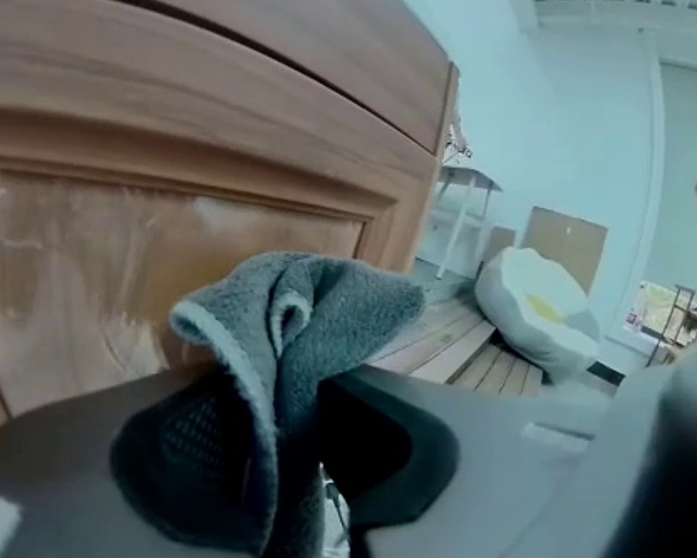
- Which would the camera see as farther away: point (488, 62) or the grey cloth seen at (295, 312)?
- Point (488, 62).
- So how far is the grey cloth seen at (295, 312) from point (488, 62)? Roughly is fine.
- 3133 mm.
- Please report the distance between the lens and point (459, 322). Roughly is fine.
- 1364 mm.
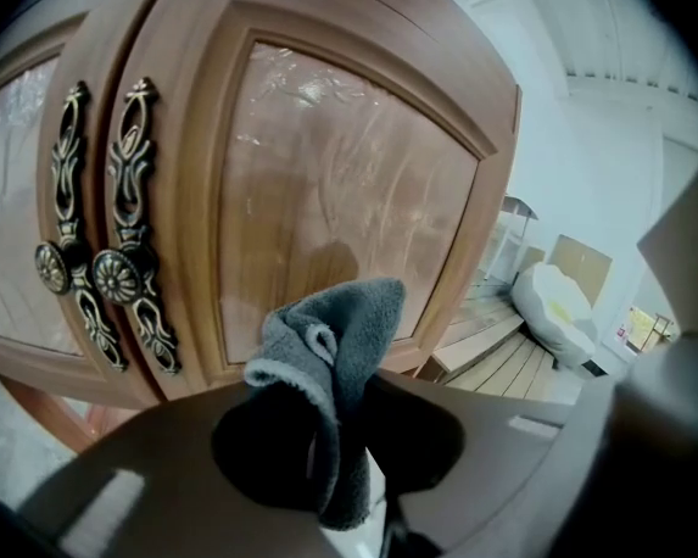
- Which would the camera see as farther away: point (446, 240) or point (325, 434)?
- Point (446, 240).
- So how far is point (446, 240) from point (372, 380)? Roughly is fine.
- 125 mm.
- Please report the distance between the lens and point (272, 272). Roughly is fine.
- 90 mm.
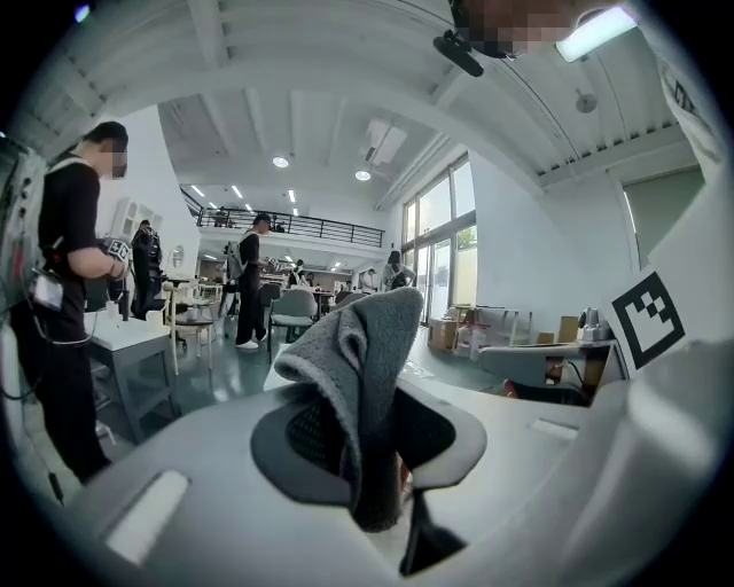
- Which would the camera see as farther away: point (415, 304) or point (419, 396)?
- Point (415, 304).
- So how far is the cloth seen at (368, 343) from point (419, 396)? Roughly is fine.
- 36 mm.
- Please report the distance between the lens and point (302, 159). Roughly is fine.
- 4704 mm.
